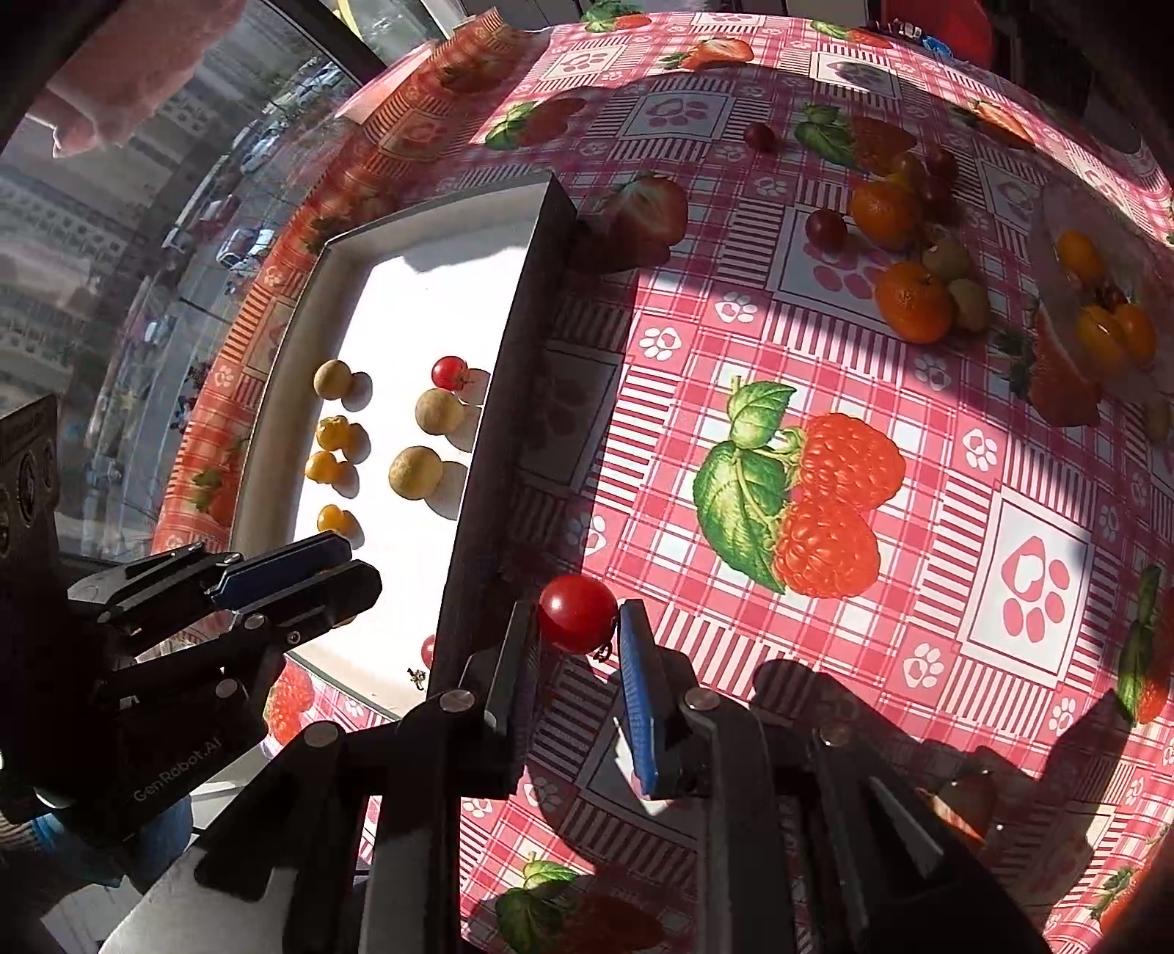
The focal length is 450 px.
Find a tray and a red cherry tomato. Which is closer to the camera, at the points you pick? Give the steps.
Tray: at (462, 273), depth: about 25.0 cm
Red cherry tomato: at (577, 607), depth: about 11.6 cm
Compare the depths: 11.6 < 25.0
Answer: red cherry tomato
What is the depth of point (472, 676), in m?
0.091
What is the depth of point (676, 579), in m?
0.177
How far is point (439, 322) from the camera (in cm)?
24.8
